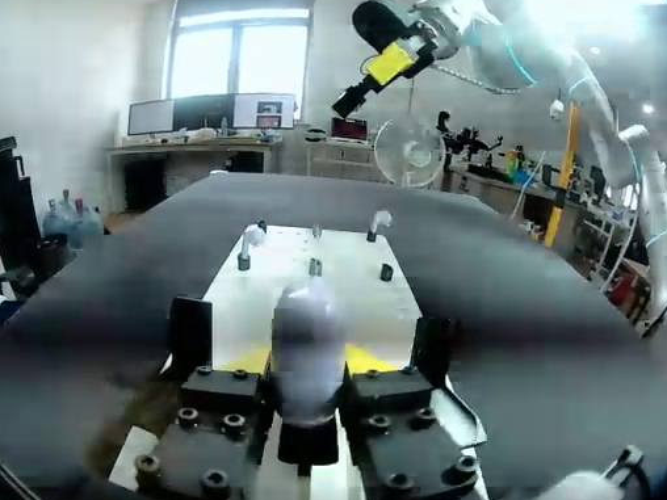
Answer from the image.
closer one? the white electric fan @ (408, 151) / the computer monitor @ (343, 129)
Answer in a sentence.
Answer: The closer one is the white electric fan.
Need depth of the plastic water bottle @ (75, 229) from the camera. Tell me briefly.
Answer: Roughly 53.9 inches.
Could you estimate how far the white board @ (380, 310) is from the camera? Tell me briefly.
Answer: Depth: 7.4 inches.
